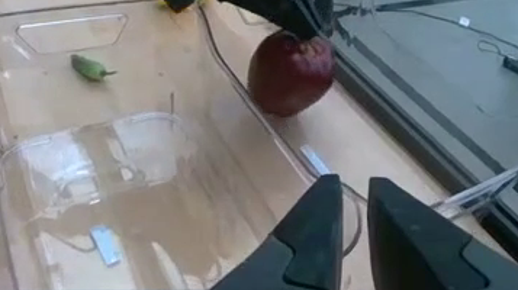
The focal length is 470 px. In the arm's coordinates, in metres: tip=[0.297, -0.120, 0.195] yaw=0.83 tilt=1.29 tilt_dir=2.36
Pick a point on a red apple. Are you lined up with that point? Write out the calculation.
Red apple: at (290, 74)
Where the gripper would land if lowered straight down: below the image
Gap right in the image ≈ -0.010 m
Gap up in the image ≈ 0.257 m
Image right, in the arm's axes = (cos(yaw), sin(yaw)) = (cos(0.83), sin(0.83)) = (0.675, 0.738)
Image up, in the arm's axes = (-sin(yaw), cos(yaw)) = (-0.738, 0.675)
Move = gap right * image right + gap up * image up = -0.010 * (0.675, 0.738) + 0.257 * (-0.738, 0.675) = (-0.196, 0.166) m
New position = tip + move = (0.297, -0.120) + (-0.196, 0.166) = (0.101, 0.046) m
Distance to move = sqrt((-0.196)^2 + 0.166^2) = 0.257 m
Lined up (within 0.02 m)? 0.257 >= 0.02, so no
